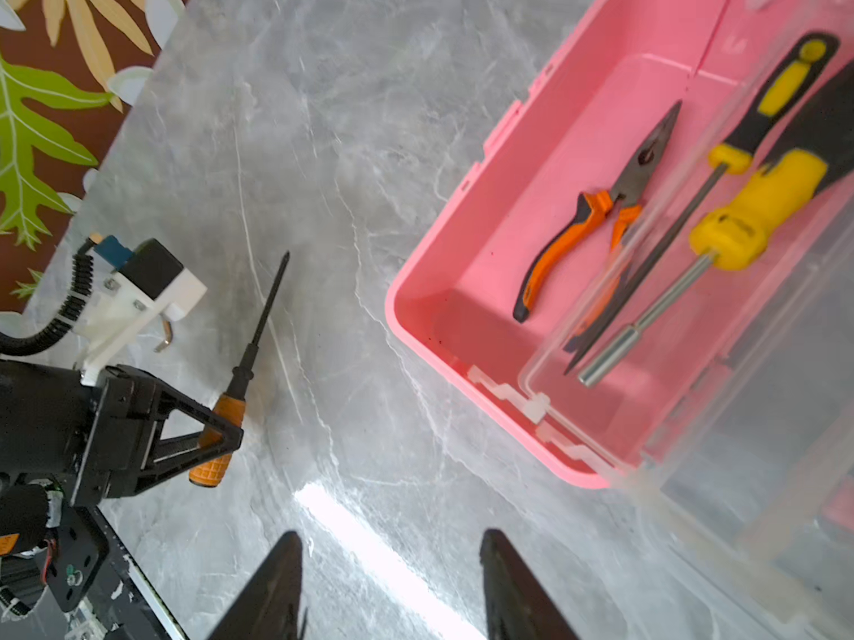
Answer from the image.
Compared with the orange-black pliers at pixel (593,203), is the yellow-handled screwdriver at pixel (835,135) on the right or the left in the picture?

right

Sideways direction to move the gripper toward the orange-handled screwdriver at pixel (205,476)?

left

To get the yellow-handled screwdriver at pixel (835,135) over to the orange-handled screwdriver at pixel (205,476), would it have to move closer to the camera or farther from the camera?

farther

